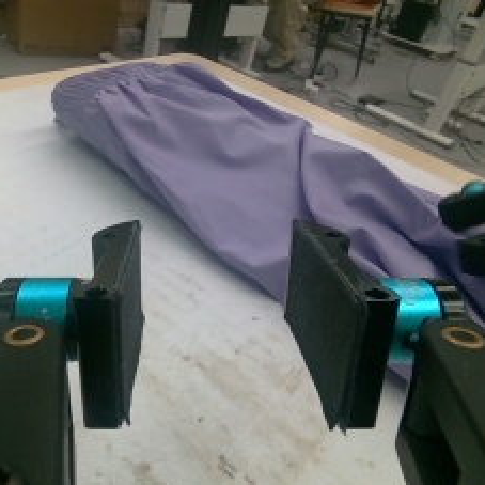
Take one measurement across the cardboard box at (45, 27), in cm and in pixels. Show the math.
True size ≈ 55.5 cm
Opposite edges: (7, 27), (116, 27)
Apparent size = 116 − 7 = 109 px
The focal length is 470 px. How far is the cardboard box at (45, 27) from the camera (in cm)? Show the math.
Distance from the camera = focal length × true size ÷ apparent size = 470 × 55.5 ÷ 109 = 239.3 cm
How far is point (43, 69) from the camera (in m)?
2.227
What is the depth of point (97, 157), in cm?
34.4
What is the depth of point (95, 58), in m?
2.456
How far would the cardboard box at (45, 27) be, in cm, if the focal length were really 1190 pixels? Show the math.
Distance from the camera = focal length × true size ÷ apparent size = 1190 × 55.5 ÷ 109 = 605.9 cm
